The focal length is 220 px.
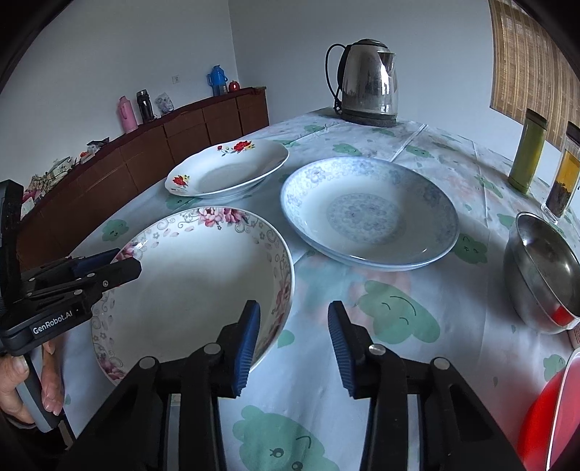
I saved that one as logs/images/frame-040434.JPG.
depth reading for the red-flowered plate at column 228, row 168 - 321 millimetres.
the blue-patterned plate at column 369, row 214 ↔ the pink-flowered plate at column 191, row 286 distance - 184 millimetres.
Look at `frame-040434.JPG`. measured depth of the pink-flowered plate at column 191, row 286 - 173 millimetres.
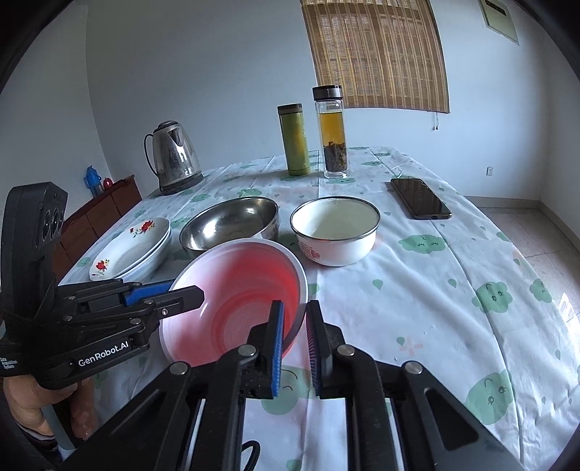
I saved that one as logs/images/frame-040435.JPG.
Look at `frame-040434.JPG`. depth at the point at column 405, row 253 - 176 millimetres.
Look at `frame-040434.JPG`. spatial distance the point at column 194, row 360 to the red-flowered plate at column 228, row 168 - 309 millimetres.
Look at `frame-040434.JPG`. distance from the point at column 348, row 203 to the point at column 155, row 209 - 257 millimetres.
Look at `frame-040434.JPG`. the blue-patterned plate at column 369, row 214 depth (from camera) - 219 millimetres.
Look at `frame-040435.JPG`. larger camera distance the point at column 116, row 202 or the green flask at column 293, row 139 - The point at column 116, row 202.
